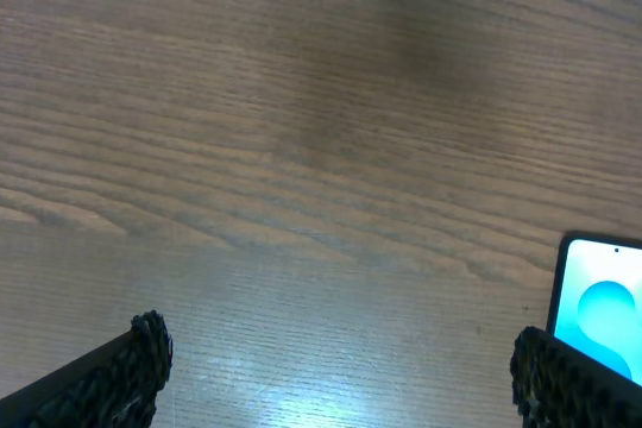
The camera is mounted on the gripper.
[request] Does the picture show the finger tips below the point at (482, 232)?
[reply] yes
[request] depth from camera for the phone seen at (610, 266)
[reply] about 27.5 centimetres
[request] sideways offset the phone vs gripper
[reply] 19.2 centimetres right
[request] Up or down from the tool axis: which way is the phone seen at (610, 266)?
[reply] down
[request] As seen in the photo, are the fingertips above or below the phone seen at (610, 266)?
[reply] below
